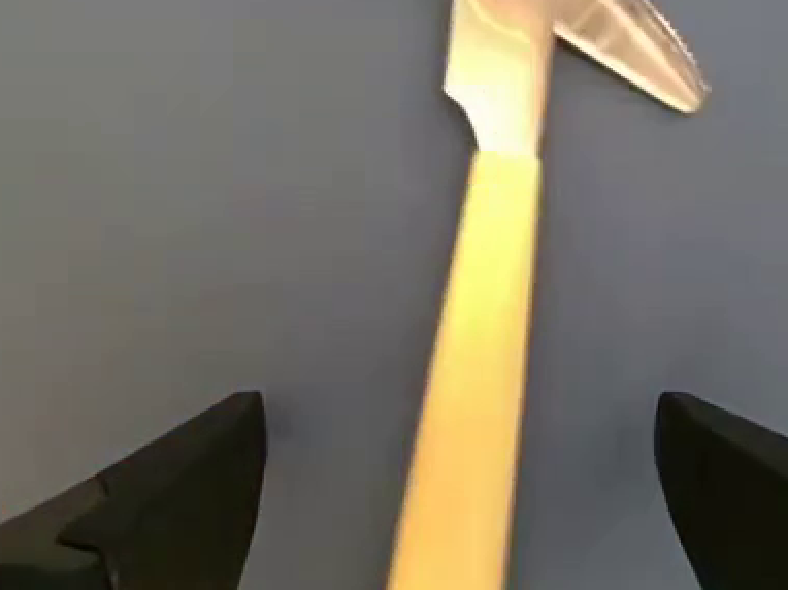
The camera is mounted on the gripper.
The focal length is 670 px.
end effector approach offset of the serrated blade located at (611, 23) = 0.02m
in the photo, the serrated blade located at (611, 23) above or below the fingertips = above
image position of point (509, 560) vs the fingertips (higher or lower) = lower
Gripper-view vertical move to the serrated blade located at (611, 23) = up
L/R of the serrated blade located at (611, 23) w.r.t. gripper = right
